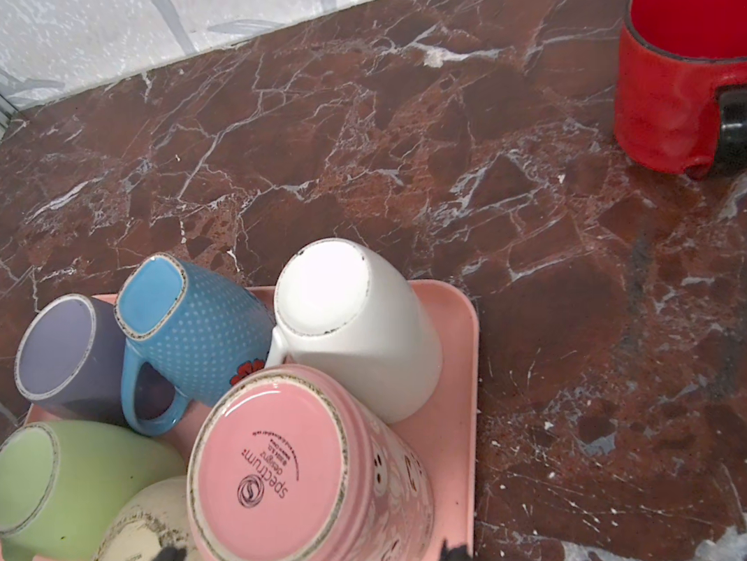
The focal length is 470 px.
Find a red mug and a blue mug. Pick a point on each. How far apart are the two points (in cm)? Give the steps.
Red mug: at (735, 8), depth ≈ 26.9 cm
Blue mug: at (194, 323), depth ≈ 27.6 cm
Difference across the image ≈ 35.2 cm
Depth difference = 27.6 − 26.9 = 0.7 cm
Total distance = √(difference across the image² + depth difference²) = √(35.2² + 0.7²) = 35.2 cm
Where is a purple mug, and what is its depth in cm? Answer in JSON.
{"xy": [73, 343], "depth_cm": 32.3}
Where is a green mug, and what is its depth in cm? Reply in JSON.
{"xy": [68, 469], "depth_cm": 26.3}
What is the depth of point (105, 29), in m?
0.634
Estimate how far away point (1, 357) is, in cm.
50.0
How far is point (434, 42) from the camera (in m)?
0.424
